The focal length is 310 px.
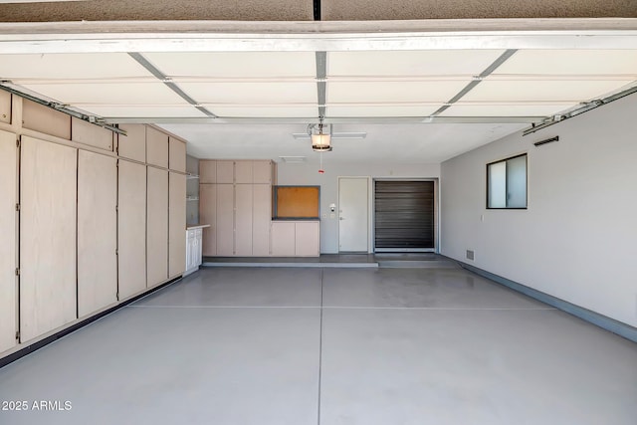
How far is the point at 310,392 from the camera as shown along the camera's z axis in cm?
215

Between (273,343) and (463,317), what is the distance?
228 centimetres

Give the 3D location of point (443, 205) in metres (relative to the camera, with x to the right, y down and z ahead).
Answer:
(3.21, -0.18, 7.86)

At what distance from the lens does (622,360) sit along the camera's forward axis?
8.49ft

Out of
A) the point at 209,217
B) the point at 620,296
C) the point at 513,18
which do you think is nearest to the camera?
the point at 513,18

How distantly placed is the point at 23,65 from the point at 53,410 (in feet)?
7.45

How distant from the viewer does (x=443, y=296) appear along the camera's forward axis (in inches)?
178

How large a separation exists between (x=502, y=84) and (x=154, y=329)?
401 cm

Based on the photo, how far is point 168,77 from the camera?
2275mm

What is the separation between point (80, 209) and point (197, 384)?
89.1 inches

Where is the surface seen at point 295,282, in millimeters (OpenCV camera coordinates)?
(-413, 1231, 5406)

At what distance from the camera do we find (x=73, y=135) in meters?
3.13

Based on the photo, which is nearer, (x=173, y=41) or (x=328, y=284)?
(x=173, y=41)

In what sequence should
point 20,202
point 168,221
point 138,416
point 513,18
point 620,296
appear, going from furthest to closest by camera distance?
point 168,221, point 620,296, point 20,202, point 138,416, point 513,18

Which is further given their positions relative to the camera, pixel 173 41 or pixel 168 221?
pixel 168 221

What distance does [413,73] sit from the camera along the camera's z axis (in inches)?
86.8

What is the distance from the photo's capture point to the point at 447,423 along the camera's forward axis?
6.06 feet

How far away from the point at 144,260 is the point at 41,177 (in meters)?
1.83

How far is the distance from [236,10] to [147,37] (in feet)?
1.57

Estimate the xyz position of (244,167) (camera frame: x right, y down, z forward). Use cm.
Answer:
(-178, -108, 736)

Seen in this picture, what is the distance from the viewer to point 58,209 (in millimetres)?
2930

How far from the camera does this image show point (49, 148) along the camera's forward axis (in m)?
2.84

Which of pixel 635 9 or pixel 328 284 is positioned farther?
pixel 328 284
